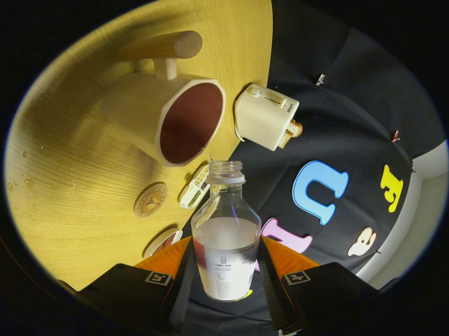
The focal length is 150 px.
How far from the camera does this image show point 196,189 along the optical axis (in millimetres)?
421

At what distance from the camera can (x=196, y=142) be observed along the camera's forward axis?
0.454 ft

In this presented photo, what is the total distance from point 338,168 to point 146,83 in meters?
0.88

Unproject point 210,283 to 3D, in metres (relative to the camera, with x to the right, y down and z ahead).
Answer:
(-0.016, 0.128, 0.106)

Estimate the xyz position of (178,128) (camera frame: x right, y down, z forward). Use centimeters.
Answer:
(-4.6, -4.6, 14.4)

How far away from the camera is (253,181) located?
2.313 ft

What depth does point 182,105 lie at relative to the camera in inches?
5.16

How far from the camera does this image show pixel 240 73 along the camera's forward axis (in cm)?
33.5

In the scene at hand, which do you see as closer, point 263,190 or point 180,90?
point 180,90

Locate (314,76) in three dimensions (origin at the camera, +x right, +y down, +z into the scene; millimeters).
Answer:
(570, -691, 680)

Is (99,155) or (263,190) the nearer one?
(99,155)

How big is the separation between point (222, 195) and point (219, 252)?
50mm

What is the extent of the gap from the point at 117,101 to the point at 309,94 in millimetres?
1038

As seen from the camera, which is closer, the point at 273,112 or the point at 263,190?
the point at 273,112

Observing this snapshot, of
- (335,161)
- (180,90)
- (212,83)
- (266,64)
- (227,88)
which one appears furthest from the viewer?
(335,161)

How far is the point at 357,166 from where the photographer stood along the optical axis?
24.88 inches

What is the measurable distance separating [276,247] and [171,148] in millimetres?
129

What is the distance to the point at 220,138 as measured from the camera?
0.46 m

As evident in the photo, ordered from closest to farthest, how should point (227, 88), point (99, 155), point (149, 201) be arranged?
point (99, 155)
point (149, 201)
point (227, 88)

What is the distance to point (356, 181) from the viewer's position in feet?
2.02

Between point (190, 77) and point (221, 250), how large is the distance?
0.449ft

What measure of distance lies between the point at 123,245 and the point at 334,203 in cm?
86.8

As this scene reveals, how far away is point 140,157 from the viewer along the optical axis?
0.21 metres
